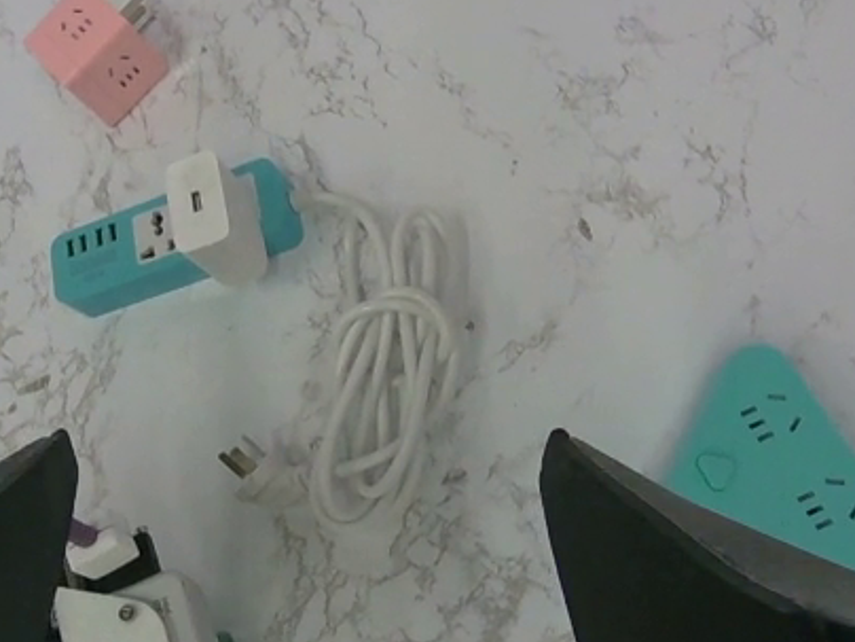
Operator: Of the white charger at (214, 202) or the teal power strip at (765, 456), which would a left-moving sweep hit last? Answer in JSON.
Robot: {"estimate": "the white charger"}
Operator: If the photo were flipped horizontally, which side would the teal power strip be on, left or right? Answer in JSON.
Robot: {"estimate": "left"}
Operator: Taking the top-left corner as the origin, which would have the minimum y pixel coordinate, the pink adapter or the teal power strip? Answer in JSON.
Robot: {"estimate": "the pink adapter"}
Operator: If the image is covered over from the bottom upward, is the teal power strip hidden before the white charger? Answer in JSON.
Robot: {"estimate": "yes"}
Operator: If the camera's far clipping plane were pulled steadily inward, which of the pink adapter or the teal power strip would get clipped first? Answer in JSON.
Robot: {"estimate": "the pink adapter"}
